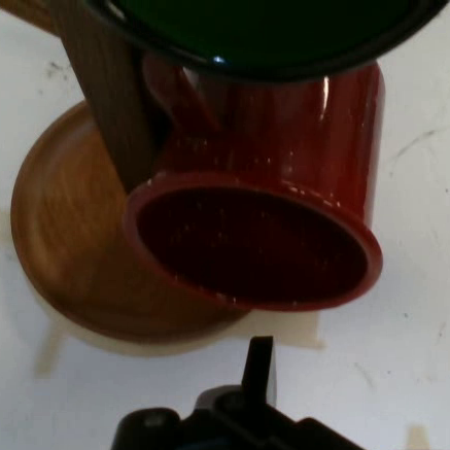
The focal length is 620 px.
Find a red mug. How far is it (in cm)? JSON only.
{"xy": [250, 215], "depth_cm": 29.3}
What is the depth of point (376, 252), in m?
0.223
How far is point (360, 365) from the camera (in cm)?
31.0
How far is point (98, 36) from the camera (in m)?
0.190
